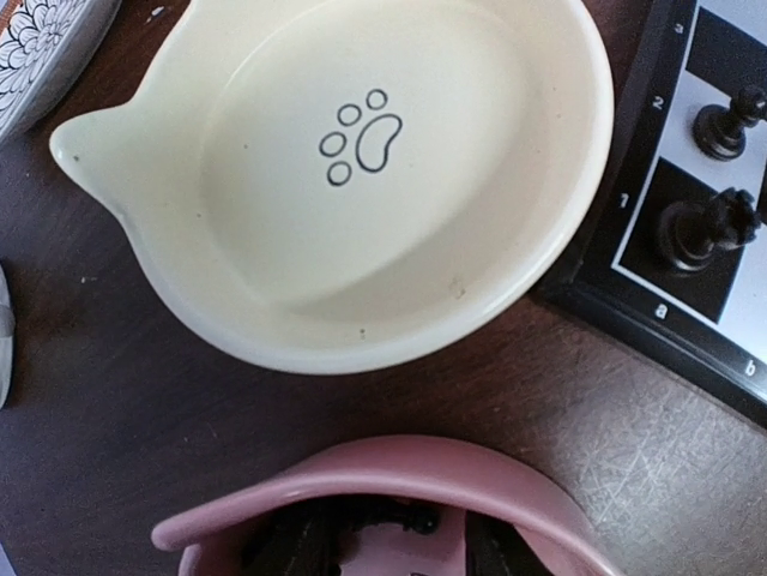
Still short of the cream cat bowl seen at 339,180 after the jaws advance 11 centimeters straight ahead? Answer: no
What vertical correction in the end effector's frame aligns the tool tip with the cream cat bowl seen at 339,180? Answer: up by 7.2 centimeters
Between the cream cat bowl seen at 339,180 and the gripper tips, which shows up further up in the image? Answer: the cream cat bowl seen at 339,180
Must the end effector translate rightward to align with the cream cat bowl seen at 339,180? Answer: no
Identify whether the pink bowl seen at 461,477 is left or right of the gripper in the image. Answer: right
